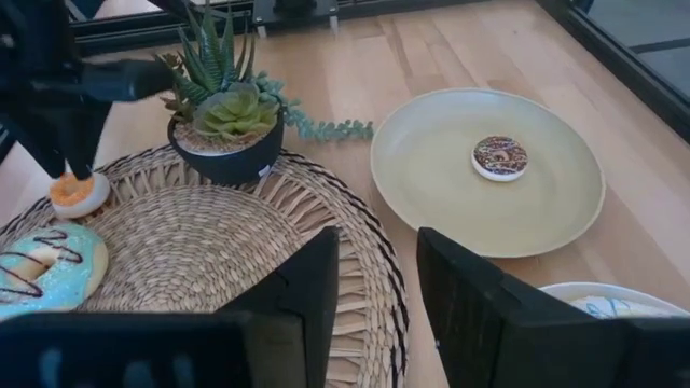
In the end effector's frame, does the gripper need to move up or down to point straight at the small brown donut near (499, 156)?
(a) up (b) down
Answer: b
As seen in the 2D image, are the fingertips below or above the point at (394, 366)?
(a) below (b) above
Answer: b
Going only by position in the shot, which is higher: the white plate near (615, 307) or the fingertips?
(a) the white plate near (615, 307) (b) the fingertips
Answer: b
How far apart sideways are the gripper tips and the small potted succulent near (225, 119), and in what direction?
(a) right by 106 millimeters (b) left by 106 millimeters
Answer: b
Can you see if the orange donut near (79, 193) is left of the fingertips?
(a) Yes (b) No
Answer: a
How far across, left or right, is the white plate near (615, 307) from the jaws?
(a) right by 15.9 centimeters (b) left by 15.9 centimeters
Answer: a
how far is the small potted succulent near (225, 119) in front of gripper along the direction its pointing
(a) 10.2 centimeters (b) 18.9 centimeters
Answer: b
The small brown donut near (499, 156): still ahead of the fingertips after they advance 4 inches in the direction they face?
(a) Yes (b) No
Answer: a
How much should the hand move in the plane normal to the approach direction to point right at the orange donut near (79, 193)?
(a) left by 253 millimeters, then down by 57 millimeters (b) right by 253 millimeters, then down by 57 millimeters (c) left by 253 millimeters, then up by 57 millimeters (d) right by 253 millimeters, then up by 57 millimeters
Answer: a
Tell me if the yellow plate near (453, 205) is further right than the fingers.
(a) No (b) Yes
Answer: b
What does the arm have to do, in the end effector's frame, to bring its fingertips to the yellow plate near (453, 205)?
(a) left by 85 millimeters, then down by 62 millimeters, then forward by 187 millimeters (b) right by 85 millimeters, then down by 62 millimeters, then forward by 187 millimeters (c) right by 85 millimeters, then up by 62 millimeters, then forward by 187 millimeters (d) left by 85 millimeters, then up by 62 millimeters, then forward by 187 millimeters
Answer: b
